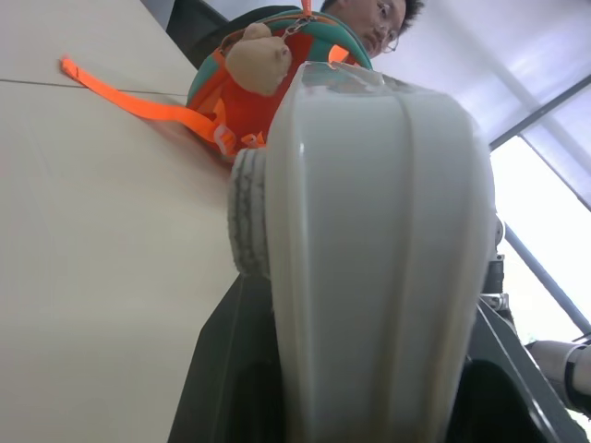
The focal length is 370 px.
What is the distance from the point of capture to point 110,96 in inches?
15.65

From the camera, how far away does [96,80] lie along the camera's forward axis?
0.40 meters

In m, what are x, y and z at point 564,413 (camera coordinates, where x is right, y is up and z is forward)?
(0.048, -0.034, 0.063)

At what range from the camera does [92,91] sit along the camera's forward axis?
383mm

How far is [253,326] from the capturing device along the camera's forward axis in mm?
65

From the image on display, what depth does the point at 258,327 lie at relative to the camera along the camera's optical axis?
65 mm

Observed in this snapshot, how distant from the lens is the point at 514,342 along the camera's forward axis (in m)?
0.07

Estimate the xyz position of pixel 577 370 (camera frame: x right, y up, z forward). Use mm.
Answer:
(282, -148, 356)

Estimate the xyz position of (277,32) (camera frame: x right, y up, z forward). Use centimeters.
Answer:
(-2.1, 23.7, 44.8)

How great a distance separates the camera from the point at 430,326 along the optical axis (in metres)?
0.07

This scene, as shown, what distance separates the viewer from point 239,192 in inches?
2.54

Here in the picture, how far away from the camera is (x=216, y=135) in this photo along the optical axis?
465mm

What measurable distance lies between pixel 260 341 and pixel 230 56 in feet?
1.45
